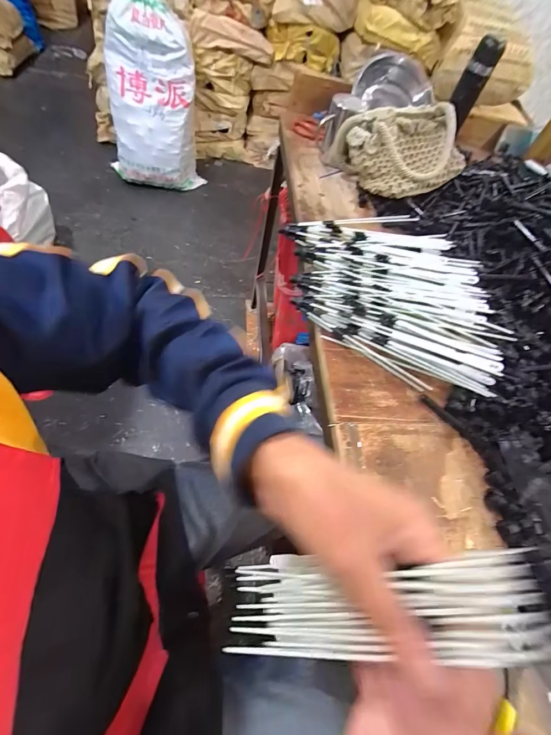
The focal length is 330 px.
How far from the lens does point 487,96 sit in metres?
1.476

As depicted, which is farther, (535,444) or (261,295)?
(261,295)

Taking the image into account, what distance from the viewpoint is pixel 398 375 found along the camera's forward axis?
0.474 meters

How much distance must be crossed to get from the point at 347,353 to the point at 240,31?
185.8 centimetres

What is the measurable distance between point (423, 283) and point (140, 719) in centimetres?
63.8

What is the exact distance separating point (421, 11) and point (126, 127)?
4.456 feet

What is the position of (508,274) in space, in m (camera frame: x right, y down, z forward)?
(0.406, -0.163, 0.571)

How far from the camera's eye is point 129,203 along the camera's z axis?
1749mm

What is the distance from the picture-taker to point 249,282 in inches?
61.25

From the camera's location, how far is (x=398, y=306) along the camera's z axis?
0.492 metres

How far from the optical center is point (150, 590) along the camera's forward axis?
403 millimetres

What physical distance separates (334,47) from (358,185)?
1.451m

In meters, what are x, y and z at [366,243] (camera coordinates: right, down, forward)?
(0.153, -0.209, 0.551)

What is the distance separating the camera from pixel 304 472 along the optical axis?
17.8 cm

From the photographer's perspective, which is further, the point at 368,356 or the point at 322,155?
the point at 322,155

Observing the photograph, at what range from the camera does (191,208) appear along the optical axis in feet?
5.796

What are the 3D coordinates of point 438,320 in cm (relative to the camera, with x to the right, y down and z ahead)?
(24.1, -6.9, 48.3)

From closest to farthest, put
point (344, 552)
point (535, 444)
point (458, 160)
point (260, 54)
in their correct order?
point (344, 552)
point (535, 444)
point (458, 160)
point (260, 54)

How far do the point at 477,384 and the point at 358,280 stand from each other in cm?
22.6

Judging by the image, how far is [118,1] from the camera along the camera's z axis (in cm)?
121.4

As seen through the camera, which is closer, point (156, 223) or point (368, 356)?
point (368, 356)

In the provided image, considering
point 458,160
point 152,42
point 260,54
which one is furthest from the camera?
point 260,54

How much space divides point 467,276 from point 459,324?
0.323 feet
